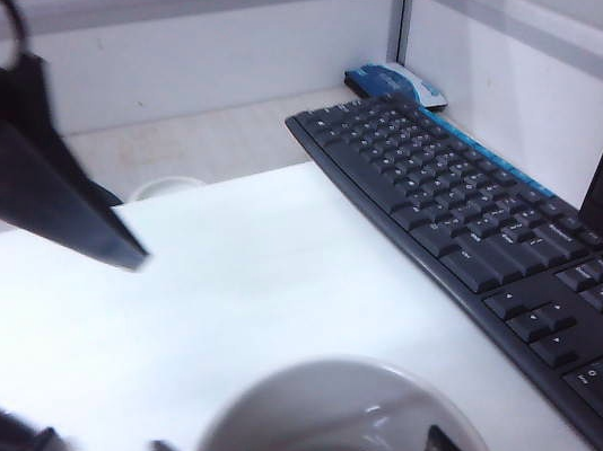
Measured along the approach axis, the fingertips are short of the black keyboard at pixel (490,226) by 265 millimeters.
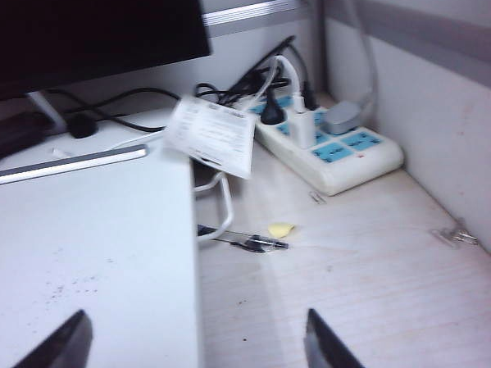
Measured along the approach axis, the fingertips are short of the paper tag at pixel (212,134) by 344 millimeters.
